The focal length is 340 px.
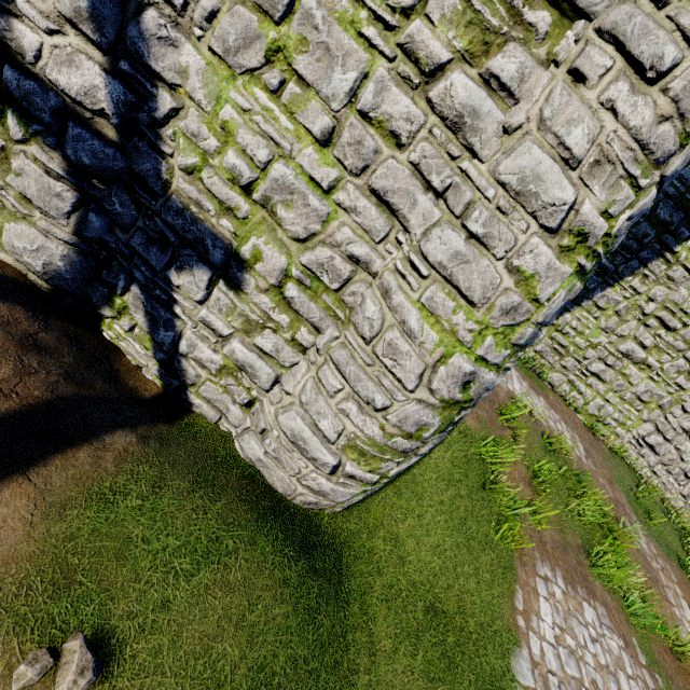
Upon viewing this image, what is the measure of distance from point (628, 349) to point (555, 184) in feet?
38.1

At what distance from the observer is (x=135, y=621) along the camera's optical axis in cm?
238

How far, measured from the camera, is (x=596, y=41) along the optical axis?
7.68ft

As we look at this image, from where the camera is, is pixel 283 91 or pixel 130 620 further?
pixel 283 91

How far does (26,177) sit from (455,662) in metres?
6.81

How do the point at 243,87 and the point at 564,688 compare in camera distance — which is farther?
the point at 564,688

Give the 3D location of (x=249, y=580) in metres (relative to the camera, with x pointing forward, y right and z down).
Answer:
(2.97, -0.82, 2.03)

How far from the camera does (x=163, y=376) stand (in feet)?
13.9

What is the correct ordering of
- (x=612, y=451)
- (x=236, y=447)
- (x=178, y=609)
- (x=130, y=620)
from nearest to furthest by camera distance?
(x=130, y=620)
(x=178, y=609)
(x=236, y=447)
(x=612, y=451)

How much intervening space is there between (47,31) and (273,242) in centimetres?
247

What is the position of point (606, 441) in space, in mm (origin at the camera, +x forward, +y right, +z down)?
(11789, 8934, 3297)

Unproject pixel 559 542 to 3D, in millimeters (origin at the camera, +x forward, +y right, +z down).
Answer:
(6633, 4114, 3804)

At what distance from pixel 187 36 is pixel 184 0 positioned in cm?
22

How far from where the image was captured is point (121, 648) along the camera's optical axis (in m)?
2.26

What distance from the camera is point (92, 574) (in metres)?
2.38

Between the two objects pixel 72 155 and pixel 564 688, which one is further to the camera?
pixel 564 688

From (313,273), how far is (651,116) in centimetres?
273

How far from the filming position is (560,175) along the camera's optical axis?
2482mm

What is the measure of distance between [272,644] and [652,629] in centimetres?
864

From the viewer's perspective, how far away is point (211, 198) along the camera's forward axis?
329cm

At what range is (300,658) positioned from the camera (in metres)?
2.98

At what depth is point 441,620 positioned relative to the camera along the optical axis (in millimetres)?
4203

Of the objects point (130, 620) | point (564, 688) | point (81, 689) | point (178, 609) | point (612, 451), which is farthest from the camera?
point (612, 451)
